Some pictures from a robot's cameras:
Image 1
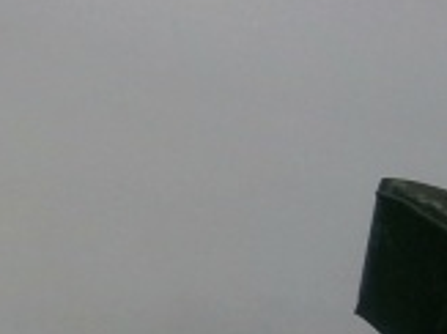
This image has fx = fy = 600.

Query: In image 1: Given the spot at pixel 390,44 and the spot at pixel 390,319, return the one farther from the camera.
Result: The spot at pixel 390,44.
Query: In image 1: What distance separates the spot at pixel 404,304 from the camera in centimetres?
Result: 10.1 centimeters.
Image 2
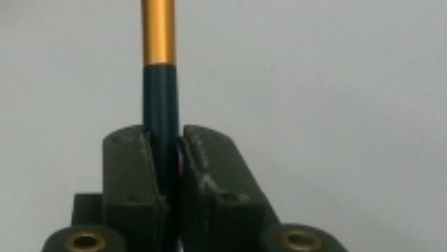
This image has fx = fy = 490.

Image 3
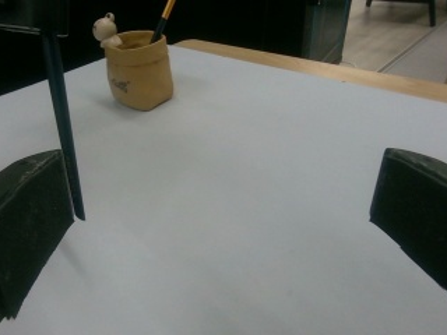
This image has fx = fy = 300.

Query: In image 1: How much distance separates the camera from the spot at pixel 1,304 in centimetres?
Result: 18.5 centimeters.
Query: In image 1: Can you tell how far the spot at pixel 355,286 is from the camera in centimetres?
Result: 20.6 centimeters.
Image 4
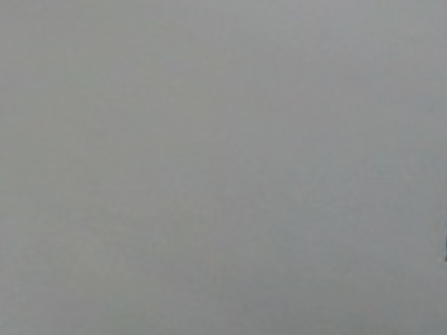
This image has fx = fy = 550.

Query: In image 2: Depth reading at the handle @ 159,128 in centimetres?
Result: 9.3 centimeters.
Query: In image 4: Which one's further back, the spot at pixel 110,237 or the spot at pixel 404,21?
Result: The spot at pixel 404,21.
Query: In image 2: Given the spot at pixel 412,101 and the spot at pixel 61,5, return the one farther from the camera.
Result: The spot at pixel 61,5.
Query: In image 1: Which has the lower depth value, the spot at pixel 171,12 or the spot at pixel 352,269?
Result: The spot at pixel 352,269.
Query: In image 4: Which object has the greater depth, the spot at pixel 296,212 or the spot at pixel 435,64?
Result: The spot at pixel 435,64.
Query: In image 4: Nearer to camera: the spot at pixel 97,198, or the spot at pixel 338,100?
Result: The spot at pixel 97,198.
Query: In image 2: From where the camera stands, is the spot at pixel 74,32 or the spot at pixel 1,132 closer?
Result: The spot at pixel 1,132.
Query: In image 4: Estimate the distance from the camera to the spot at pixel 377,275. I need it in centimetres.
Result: 19.4 centimeters.
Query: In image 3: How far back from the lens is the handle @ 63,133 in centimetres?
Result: 15.2 centimeters.
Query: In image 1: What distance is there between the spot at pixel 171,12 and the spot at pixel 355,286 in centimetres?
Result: 23.3 centimeters.
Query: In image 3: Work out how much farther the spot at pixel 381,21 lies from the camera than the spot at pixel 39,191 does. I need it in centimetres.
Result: 293.2 centimeters.
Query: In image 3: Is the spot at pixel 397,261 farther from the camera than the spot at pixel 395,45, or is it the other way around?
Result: The spot at pixel 395,45.
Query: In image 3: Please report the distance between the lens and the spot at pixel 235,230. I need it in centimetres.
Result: 21.7 centimeters.
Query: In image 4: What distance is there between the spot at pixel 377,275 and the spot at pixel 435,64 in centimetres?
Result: 15.4 centimeters.
